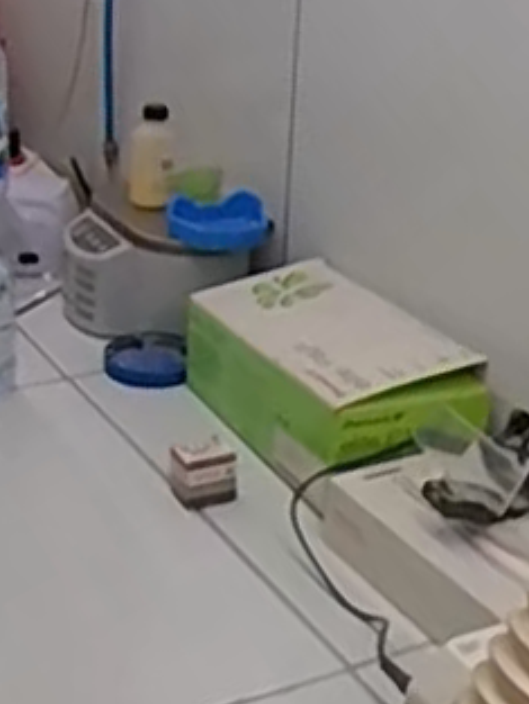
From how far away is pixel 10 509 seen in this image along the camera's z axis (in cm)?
101.8

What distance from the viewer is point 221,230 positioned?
3.472ft

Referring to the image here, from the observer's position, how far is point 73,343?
3.954 feet

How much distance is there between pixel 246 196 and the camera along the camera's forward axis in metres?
1.069

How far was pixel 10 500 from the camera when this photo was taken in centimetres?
101.2

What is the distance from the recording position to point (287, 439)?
880 millimetres

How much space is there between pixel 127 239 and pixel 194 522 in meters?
0.245

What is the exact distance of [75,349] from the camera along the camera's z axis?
3.968 ft

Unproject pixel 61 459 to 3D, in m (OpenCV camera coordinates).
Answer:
(-0.159, 0.085, 1.001)

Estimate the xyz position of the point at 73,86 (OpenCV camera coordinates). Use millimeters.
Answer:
(-209, -289, 1391)

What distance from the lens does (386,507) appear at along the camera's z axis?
790 millimetres

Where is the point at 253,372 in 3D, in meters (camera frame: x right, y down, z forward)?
(-0.008, 0.014, 0.899)

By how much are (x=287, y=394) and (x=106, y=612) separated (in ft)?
1.106

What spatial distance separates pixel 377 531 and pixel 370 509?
0.016 metres

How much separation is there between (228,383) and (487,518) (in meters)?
0.273

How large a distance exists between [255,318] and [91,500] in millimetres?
224

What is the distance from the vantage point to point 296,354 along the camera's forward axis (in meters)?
0.872
